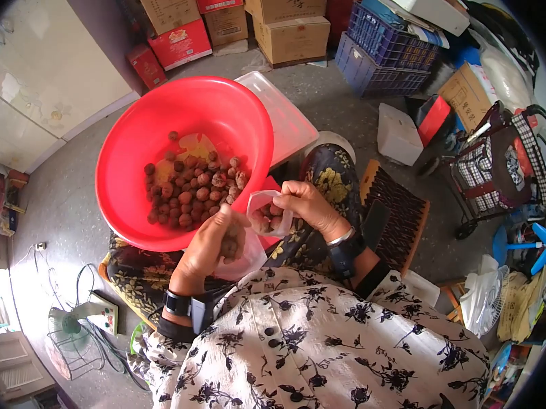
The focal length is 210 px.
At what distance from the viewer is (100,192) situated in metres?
0.421

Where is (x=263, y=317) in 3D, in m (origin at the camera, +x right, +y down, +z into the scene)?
(-0.011, 0.157, 0.261)

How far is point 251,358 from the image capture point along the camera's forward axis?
0.197 metres

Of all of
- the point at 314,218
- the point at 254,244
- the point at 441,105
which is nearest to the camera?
the point at 314,218

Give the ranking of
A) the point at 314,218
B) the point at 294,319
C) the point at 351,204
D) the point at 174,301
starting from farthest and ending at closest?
1. the point at 351,204
2. the point at 314,218
3. the point at 174,301
4. the point at 294,319

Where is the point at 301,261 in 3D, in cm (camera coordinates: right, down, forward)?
(6.0, 11.7, 42.2)

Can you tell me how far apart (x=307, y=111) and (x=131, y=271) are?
101.8 centimetres

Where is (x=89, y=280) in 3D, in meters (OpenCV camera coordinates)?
(-1.048, 0.441, 0.808)

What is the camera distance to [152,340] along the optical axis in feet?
0.856

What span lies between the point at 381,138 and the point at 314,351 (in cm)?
101.7

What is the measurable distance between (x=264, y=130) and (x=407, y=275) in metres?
0.645

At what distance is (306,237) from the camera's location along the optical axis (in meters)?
0.439

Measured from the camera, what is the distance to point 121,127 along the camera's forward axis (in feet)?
1.547

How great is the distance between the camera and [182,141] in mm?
614

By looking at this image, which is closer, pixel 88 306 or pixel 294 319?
pixel 294 319

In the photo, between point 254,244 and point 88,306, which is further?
point 88,306

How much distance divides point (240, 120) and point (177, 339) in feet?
1.795

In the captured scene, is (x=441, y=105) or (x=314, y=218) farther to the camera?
(x=441, y=105)

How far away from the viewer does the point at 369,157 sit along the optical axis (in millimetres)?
906

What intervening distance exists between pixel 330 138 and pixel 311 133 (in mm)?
218

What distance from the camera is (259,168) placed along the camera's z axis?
0.418 m

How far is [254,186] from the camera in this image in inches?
16.13

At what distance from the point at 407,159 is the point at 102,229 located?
1.674 m
